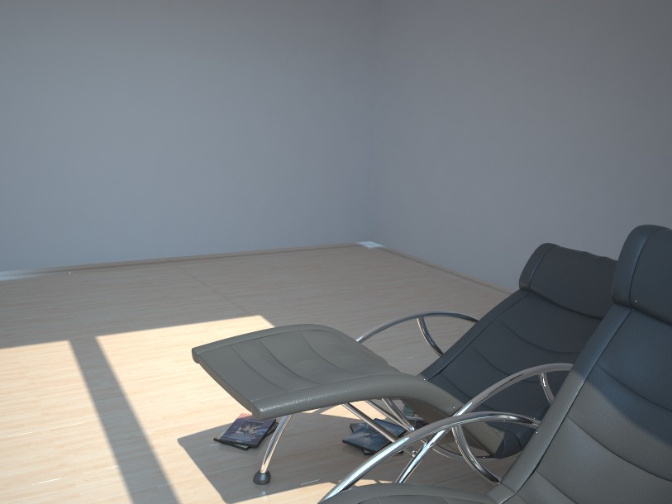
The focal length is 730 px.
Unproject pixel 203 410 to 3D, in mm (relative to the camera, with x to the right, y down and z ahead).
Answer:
(-697, 833, 3846)

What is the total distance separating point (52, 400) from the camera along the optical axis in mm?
3883

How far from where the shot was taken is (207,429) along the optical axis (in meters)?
3.63

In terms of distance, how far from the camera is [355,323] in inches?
213

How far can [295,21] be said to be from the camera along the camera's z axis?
7231 millimetres

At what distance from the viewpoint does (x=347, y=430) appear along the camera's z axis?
369 cm

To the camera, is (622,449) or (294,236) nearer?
(622,449)

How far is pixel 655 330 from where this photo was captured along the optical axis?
2.41 meters

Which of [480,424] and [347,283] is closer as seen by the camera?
[480,424]

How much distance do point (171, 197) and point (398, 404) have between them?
3.74 metres

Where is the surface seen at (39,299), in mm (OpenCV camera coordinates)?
(-2311, 370, 5669)

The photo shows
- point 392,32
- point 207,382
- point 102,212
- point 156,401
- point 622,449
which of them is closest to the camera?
point 622,449

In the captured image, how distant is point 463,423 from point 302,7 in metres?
5.78

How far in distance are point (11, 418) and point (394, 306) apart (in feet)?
10.1

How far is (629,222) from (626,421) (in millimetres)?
3332

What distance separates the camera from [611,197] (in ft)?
17.8

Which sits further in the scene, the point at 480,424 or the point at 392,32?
the point at 392,32

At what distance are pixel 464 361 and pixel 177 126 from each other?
435 cm

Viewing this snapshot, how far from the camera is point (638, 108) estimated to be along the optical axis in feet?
17.0

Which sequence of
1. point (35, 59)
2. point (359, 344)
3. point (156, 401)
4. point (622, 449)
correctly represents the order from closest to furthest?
point (622, 449) < point (359, 344) < point (156, 401) < point (35, 59)

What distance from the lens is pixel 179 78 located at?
6.75 metres

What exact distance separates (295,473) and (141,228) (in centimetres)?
414

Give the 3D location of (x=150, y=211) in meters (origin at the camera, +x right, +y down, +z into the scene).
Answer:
(-1.75, -0.38, 6.86)
